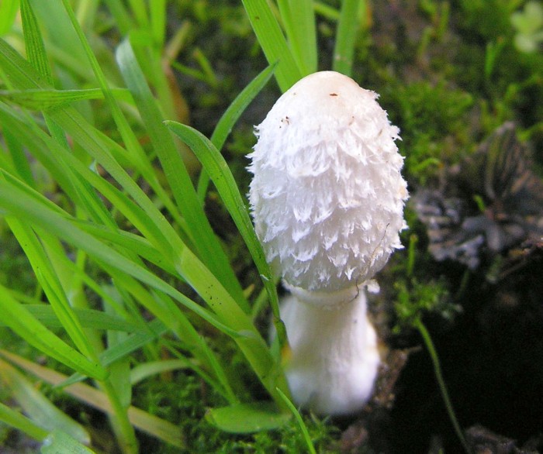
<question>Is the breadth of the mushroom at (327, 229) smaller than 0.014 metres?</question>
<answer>no</answer>
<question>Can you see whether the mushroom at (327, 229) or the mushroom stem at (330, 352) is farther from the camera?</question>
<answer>the mushroom stem</answer>
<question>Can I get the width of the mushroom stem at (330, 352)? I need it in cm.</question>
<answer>2.3 centimetres</answer>
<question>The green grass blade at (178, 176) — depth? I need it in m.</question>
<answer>0.183 metres</answer>
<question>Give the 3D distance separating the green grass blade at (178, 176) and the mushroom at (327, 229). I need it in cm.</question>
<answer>3.9 centimetres</answer>
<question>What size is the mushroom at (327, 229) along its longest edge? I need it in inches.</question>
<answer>2.8 inches</answer>
